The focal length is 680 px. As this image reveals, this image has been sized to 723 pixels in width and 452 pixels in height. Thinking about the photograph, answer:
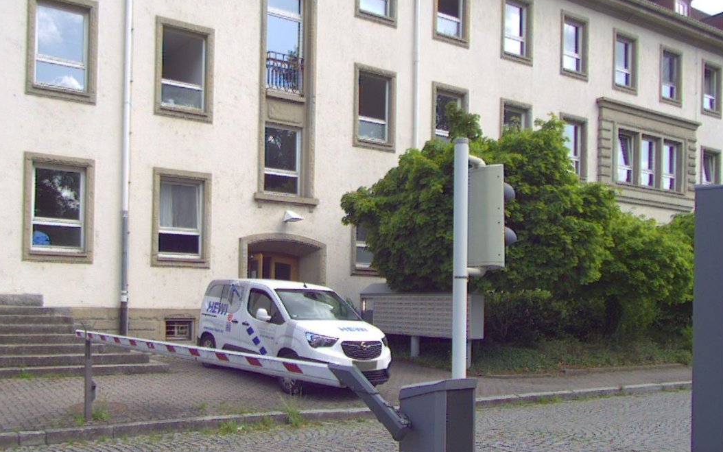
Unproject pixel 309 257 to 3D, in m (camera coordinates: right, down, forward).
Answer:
(-1.45, 0.82, 18.48)

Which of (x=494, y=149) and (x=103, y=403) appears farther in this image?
(x=494, y=149)

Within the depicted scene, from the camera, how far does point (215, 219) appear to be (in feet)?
54.5

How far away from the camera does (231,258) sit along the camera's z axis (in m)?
16.8

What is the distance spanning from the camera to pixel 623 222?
17.6 m

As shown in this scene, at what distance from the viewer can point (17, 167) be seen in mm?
13687

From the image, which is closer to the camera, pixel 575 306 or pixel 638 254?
pixel 638 254

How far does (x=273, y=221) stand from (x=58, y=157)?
569 centimetres

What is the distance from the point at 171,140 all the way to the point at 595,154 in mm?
16397

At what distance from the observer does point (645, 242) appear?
1741 cm

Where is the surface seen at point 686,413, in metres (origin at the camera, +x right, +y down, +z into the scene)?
(2.51, 1.42, 5.66)

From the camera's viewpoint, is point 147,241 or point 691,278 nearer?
point 691,278

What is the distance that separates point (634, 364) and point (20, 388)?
13.9 m

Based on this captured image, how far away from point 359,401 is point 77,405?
428 centimetres

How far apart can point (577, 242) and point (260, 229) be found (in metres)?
7.42

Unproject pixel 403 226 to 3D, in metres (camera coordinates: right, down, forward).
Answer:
(0.82, 0.02, 14.43)

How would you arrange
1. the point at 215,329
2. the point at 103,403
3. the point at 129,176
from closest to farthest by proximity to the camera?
1. the point at 103,403
2. the point at 215,329
3. the point at 129,176

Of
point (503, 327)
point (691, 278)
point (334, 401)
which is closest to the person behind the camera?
point (691, 278)

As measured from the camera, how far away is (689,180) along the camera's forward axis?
5.74 metres

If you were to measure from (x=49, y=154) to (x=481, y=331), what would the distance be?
11.2m

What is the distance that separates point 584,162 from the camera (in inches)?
1024

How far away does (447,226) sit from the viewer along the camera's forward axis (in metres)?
3.94

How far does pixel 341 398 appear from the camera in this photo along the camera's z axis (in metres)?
10.4
